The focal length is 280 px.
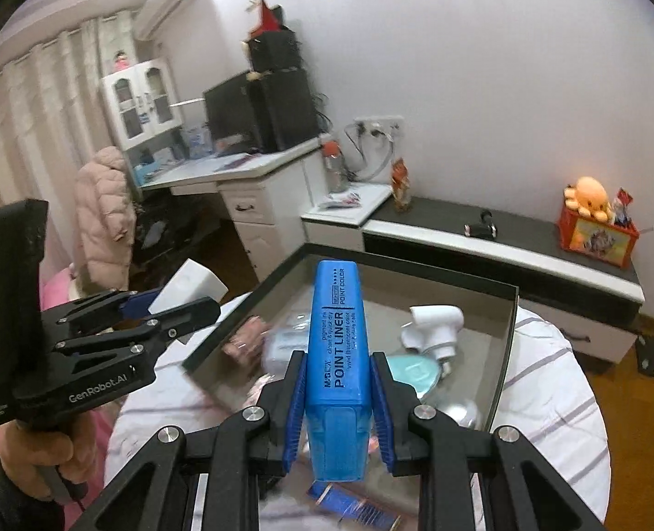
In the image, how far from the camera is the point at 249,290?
64.36 inches

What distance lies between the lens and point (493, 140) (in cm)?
93.1

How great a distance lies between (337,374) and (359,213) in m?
1.12

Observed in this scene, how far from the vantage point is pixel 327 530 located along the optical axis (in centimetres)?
15.3

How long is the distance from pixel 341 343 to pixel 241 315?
23.2 cm

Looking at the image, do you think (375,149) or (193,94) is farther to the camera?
(193,94)

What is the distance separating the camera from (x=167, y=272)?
186.2 cm

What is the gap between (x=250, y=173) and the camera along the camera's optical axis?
106.1cm

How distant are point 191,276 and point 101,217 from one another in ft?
5.50

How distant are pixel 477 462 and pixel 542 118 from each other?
1222 mm

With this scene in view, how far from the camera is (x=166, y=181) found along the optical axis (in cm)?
153.3

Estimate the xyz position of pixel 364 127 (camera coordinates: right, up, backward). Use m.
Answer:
(0.170, 0.662, -1.233)

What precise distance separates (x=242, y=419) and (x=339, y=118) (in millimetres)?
1448

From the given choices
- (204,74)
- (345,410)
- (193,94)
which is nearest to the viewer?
(345,410)

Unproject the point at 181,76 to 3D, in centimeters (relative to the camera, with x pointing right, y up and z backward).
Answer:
(-116.5, 153.8, -167.8)

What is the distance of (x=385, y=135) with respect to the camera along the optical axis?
3.929 ft

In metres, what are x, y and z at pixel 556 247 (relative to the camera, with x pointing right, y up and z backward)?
(0.856, 0.091, -0.809)

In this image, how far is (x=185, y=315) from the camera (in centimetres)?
15.2

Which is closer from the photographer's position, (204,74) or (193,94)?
(204,74)

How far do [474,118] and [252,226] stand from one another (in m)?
1.07

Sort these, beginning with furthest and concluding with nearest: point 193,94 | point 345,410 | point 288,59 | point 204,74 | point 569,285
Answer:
point 193,94
point 204,74
point 288,59
point 569,285
point 345,410

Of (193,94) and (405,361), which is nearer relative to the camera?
(405,361)

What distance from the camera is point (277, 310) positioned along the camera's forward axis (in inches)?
14.24
